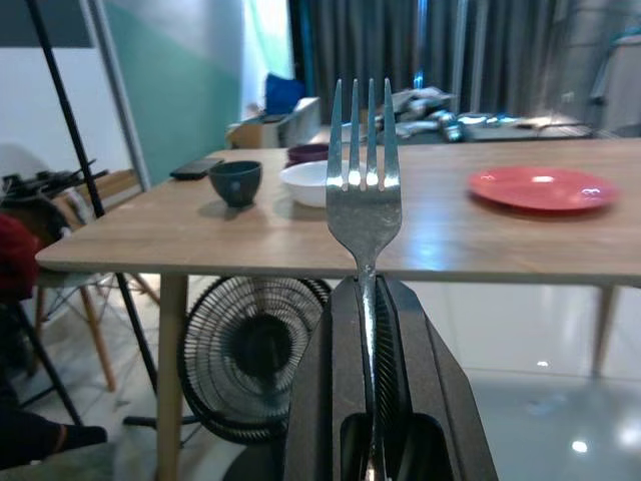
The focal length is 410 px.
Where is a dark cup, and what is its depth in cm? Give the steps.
Position in the image: (234, 180)
Endpoints: (211, 183), (259, 183)
Span in the image = 259 - 211 = 48 px
Actual span: about 8.0 cm
Distance = focal length * actual span / span in the image = 410 * 8.0 / 48 = 68.3 cm
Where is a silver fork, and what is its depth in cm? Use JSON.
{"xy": [364, 215], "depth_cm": 12.2}
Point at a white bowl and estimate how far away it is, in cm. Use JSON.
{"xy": [310, 189], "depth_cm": 64.6}
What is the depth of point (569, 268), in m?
0.427
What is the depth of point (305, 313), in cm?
79.6
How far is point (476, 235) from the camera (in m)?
0.516
